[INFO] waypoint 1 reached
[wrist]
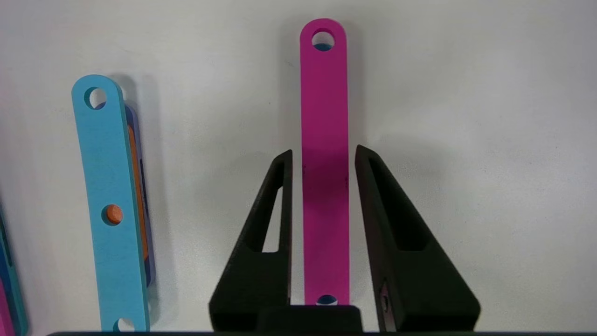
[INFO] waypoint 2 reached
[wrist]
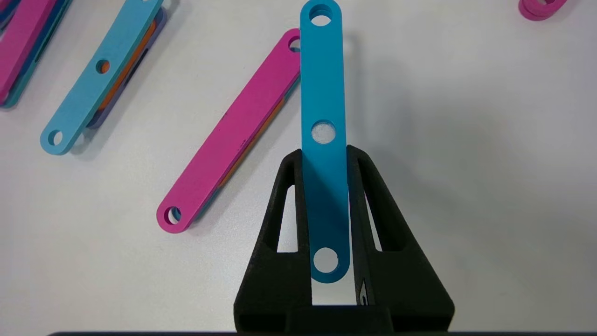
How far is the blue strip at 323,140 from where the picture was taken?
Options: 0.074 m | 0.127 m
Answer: 0.127 m
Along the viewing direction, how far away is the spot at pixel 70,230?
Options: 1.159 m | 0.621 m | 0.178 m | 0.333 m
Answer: 0.178 m
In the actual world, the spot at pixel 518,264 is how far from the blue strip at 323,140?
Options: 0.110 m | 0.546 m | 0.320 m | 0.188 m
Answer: 0.110 m
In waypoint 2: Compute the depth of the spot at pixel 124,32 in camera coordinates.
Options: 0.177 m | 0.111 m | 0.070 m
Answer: 0.177 m
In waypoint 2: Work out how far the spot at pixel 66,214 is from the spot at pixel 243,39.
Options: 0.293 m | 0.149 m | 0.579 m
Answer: 0.149 m
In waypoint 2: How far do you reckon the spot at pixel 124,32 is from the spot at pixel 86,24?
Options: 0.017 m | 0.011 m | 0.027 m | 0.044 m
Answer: 0.044 m
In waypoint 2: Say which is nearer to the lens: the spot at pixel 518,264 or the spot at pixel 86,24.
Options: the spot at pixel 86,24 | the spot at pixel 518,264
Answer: the spot at pixel 518,264
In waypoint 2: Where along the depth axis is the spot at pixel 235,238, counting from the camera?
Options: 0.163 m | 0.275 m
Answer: 0.163 m
